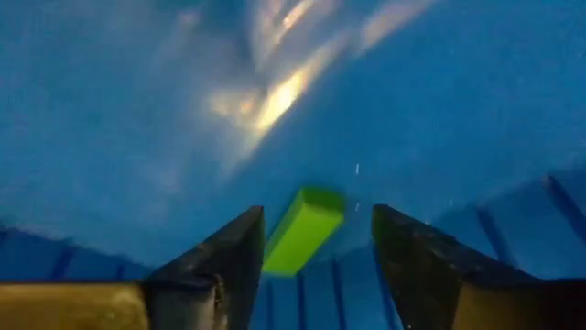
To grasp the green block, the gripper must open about three centimetres.
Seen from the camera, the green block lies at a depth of seventeen centimetres.
